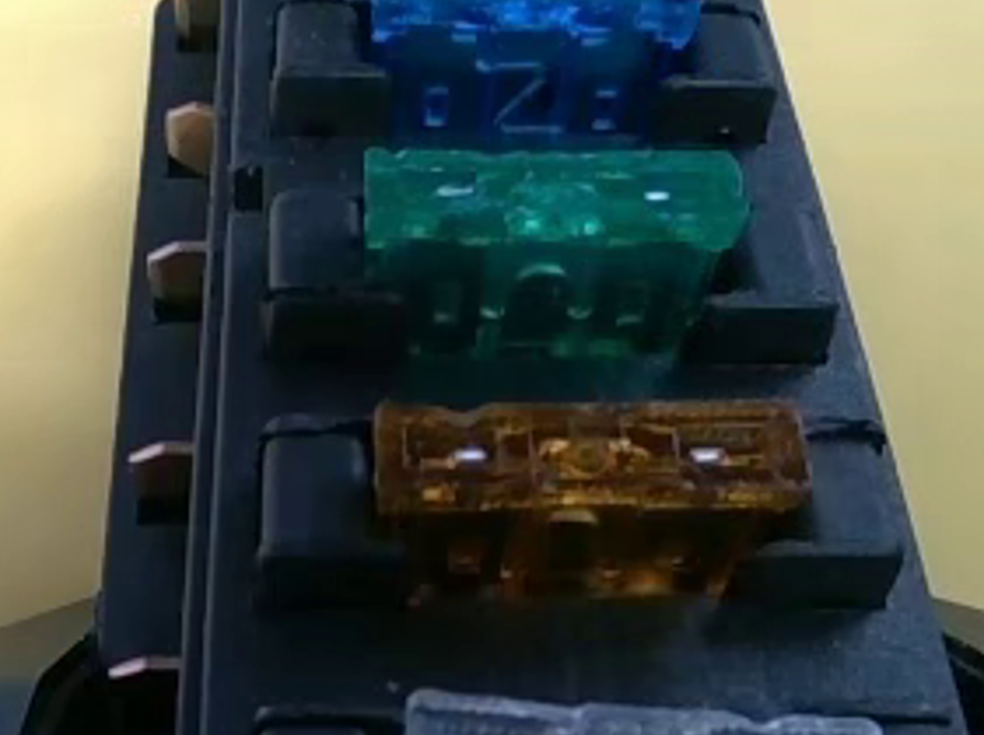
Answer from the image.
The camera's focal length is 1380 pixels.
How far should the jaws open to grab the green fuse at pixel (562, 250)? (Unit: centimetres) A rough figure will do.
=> approximately 1 cm
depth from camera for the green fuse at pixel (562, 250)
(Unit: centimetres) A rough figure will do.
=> approximately 7 cm
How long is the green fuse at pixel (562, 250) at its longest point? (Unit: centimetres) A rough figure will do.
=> approximately 2 cm
